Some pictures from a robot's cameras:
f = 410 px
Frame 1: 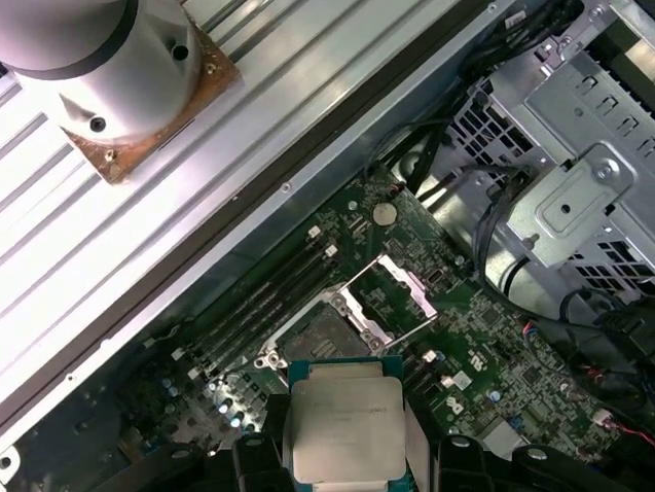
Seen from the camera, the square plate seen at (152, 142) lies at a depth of 36.7 centimetres.
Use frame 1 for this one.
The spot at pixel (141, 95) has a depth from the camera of 32.3 centimetres.
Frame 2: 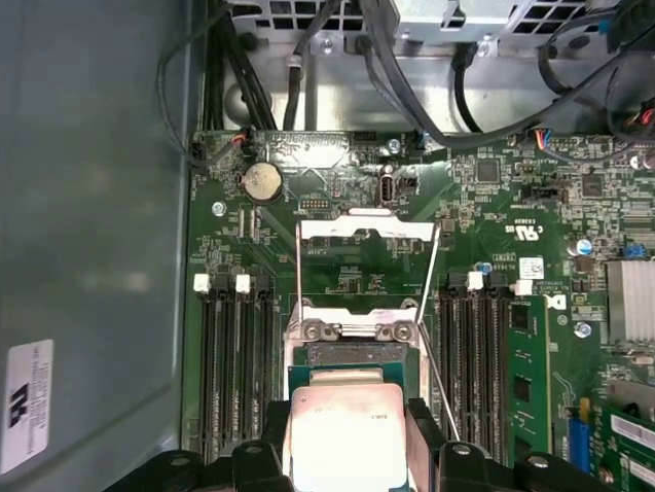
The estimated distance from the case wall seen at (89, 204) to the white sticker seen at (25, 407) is 6.2 centimetres.
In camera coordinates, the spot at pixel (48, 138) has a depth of 11.2 centimetres.
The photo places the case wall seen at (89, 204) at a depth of 13.2 centimetres.
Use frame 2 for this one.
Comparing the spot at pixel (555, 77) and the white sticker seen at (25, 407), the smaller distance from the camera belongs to the white sticker seen at (25, 407).
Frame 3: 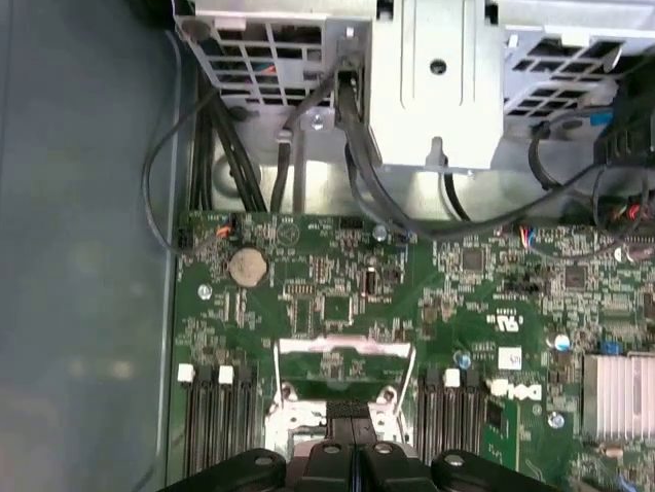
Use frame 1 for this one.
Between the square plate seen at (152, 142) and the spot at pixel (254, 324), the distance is 18.8 centimetres.
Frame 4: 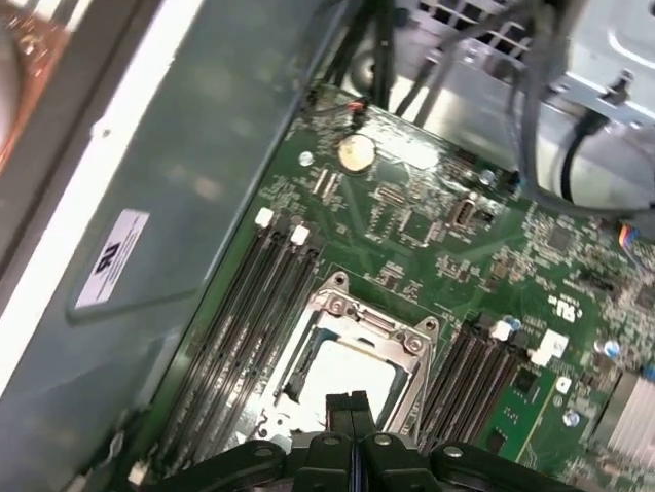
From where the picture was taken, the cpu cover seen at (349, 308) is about 22.0 centimetres away.
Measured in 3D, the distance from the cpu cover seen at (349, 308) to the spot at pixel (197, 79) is 14.0 centimetres.
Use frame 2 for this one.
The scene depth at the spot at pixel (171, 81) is 19.8 centimetres.
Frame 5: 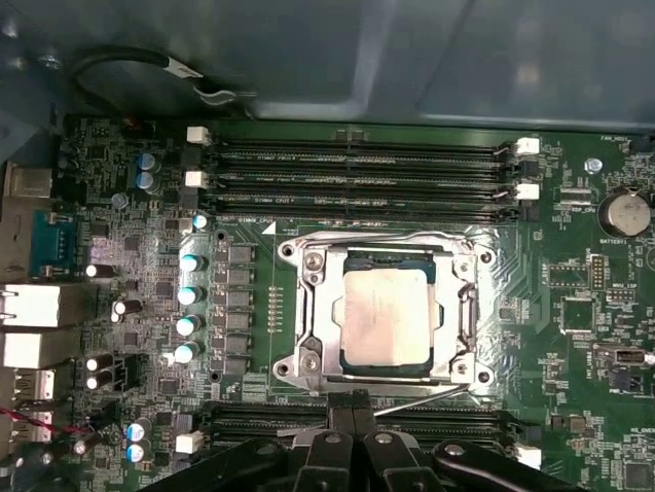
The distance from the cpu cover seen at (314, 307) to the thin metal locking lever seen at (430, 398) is 6.9 centimetres.
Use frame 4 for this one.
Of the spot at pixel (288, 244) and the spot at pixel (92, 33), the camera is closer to the spot at pixel (92, 33).
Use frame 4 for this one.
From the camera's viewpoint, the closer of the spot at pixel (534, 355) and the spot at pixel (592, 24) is the spot at pixel (592, 24).
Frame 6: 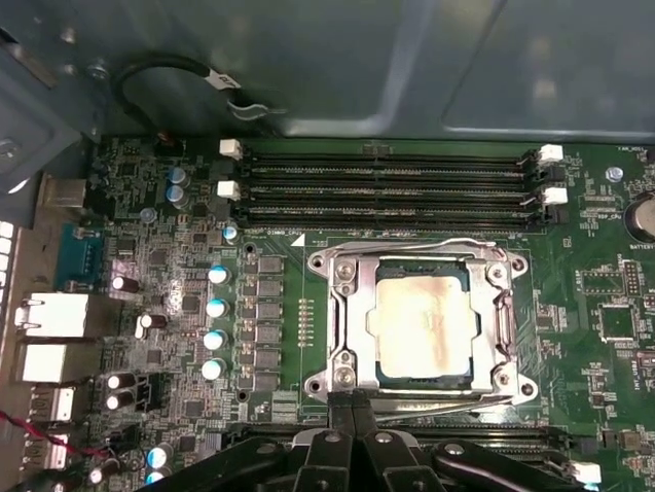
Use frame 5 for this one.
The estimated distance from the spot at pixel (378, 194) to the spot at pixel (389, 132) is 3.1 centimetres.
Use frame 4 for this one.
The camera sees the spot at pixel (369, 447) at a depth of 10.6 centimetres.
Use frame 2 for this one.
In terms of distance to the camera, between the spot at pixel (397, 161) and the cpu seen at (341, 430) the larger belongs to the spot at pixel (397, 161).
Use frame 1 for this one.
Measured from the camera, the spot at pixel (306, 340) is 33.6 centimetres away.
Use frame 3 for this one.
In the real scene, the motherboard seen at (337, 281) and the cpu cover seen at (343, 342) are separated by 3.3 centimetres, point to point.
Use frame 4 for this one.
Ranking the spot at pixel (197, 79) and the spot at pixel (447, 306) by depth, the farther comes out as the spot at pixel (447, 306).
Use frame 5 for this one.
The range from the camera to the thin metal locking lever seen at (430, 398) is 18.8 centimetres.
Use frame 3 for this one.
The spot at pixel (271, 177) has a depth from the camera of 24.2 centimetres.
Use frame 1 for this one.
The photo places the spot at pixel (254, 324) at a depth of 33.9 centimetres.
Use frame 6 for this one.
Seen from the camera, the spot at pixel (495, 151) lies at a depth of 20.1 centimetres.
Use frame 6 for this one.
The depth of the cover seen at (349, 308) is 18.1 centimetres.
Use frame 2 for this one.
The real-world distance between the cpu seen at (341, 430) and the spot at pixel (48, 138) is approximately 13.2 centimetres.
